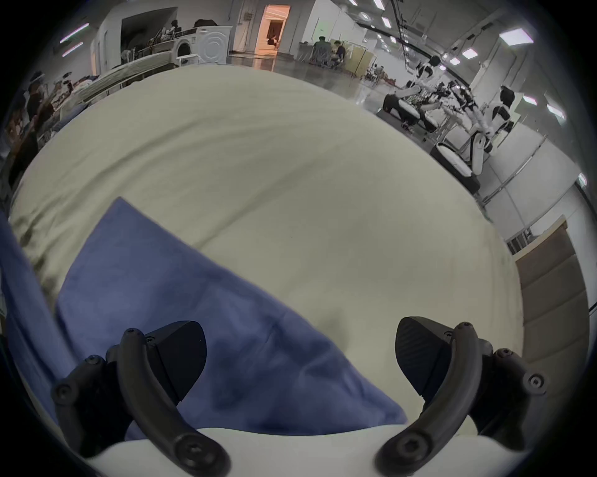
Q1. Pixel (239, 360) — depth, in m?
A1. Somewhere near 0.095 m.

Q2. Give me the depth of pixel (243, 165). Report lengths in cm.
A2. Estimated at 18.2 cm.

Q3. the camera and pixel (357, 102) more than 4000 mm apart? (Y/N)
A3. N.

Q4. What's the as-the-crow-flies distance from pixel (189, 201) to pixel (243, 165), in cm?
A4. The distance is about 7.3 cm.

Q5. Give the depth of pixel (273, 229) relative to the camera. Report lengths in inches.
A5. Roughly 6.0 in from the viewpoint.

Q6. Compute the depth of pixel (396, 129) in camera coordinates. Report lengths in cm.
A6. Roughly 205.1 cm from the viewpoint.

